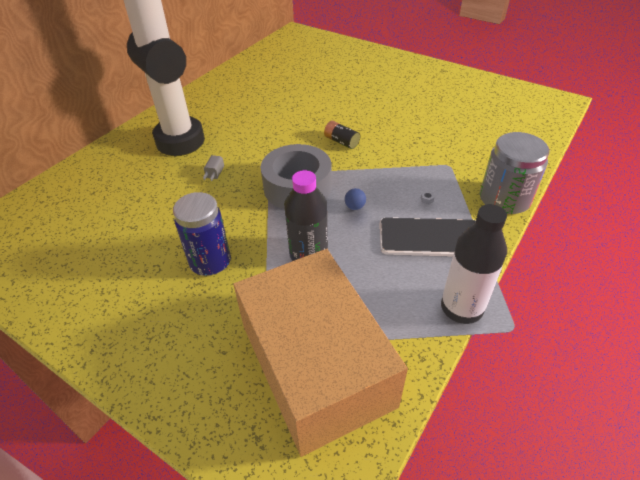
(1) In the actual world, the battery located at (342, 134) is how far from the bottle located at (475, 266)? [centimetres]
Solution: 42.1 cm.
(2) Farther one, the battery located at (342, 134) or the phone located at (421, 235)?
Solution: The battery.
(3) What's the camera depth reading for the bottle located at (475, 266)? [centimetres]
Solution: 53.8 cm.
